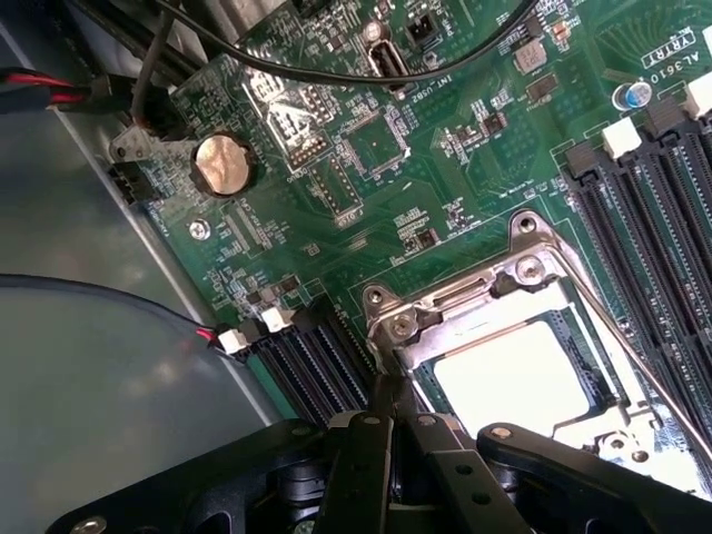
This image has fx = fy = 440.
Say whether the surface at [302, 90] sits closer to the lens than the surface at [315, 451] does. Answer: no
How much distance separates the camera from the surface at [307, 324], in cm? Answer: From the viewpoint of this photo, the surface at [307, 324] is 14.6 cm away.
Along the viewing direction, how far away is the surface at [596, 419], in cm? Answer: By my estimate, the surface at [596, 419] is 14.8 cm from the camera.
How far from the camera would you say the surface at [180, 249] is, in cm? Answer: By my estimate, the surface at [180, 249] is 17.1 cm from the camera.
Range to the surface at [611, 205], in cm? Answer: The distance from the camera to the surface at [611, 205] is 12.9 cm.
What distance separates the surface at [534, 383] from the camera, in cm? Answer: The camera is separated from the surface at [534, 383] by 14.8 cm.
distance from the surface at [315, 451] to the surface at [302, 90], in cm? Answer: Measured in 3D, the distance from the surface at [315, 451] to the surface at [302, 90] is 10.9 cm.
